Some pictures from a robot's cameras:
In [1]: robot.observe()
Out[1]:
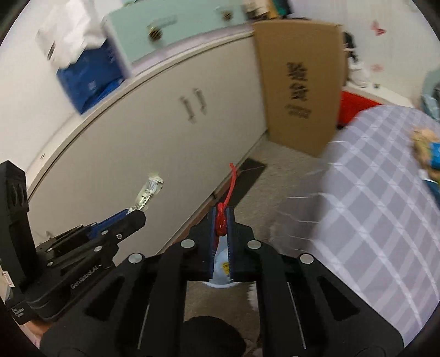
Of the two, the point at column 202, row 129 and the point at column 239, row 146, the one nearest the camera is the point at column 202, row 129.
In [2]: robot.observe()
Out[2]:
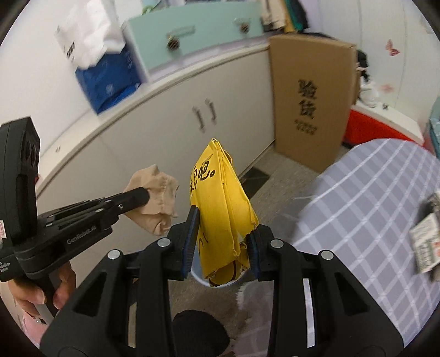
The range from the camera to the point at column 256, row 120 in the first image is 1032 millimeters.
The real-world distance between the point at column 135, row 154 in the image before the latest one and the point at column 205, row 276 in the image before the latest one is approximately 564 millimeters.
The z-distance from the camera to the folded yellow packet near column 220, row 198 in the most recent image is 105 millimeters.
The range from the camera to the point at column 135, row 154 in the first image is 537 millimeters.
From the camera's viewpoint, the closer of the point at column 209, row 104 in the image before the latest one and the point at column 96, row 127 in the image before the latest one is the point at column 96, row 127 in the image before the latest one.
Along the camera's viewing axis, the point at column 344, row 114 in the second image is 672 millimeters out.
